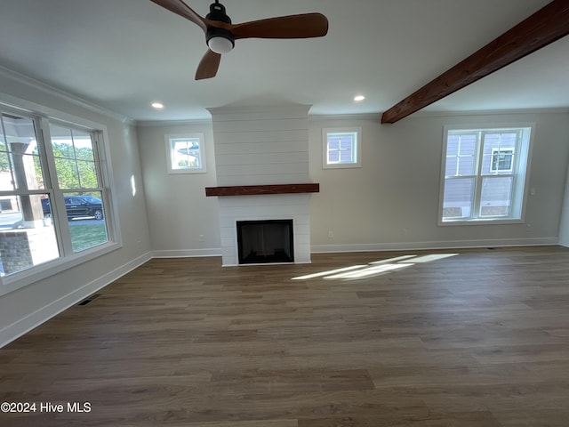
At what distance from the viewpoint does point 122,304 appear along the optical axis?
8.50 feet

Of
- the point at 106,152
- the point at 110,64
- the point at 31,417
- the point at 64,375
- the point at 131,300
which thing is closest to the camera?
the point at 31,417

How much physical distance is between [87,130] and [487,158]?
6862mm

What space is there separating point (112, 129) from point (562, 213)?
8.24 metres

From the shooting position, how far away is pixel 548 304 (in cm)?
230

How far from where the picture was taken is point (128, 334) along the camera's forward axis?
2.06m

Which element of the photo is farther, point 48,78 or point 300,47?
point 48,78

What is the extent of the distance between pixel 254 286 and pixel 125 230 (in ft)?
8.11

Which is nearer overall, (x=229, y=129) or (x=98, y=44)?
(x=98, y=44)

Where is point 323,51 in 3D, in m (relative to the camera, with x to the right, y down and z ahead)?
(0.35, -1.45, 1.92)

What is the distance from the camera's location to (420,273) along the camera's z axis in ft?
10.3

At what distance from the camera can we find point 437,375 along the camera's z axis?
1.51 metres

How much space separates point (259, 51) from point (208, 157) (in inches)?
98.5

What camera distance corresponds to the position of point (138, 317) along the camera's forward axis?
2.32 metres

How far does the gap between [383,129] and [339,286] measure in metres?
2.98

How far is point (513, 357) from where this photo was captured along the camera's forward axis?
1.66 meters

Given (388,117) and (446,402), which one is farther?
(388,117)

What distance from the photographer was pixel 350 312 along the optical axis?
7.46ft

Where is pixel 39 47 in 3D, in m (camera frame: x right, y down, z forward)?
(-2.00, -1.36, 1.75)

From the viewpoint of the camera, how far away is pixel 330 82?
255cm

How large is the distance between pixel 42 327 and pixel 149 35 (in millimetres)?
2970

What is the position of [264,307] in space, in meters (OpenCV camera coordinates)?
(-0.23, 1.06, 2.43)

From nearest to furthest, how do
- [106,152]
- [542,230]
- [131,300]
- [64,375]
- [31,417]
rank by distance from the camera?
[31,417] < [64,375] < [131,300] < [106,152] < [542,230]
